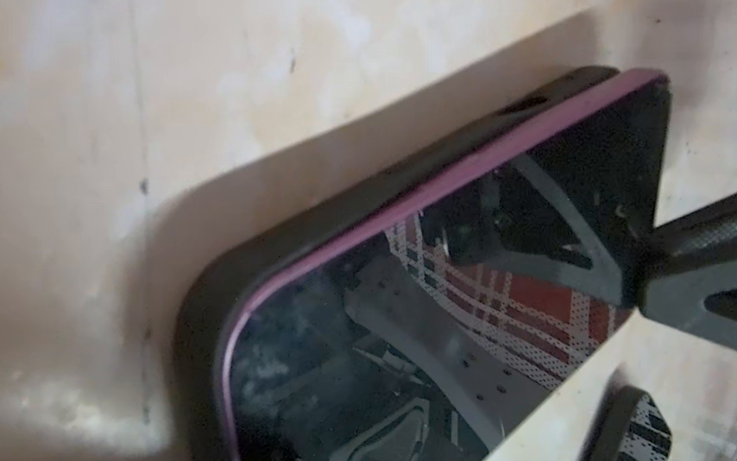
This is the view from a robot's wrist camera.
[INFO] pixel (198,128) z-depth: 3.2 in.
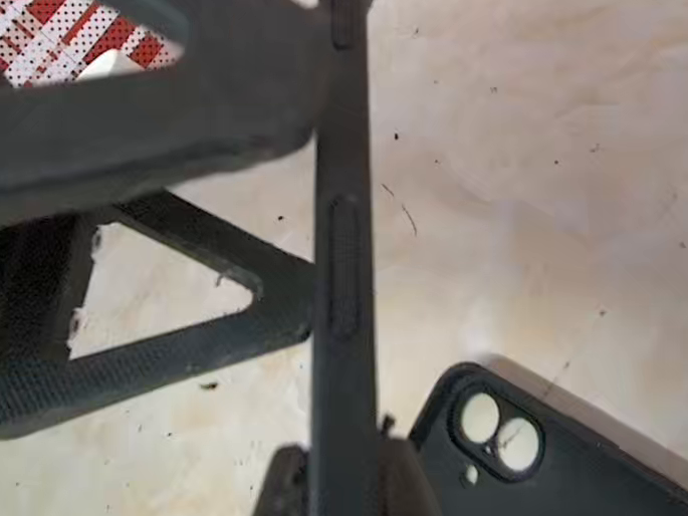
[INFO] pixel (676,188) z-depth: 9.6 in.
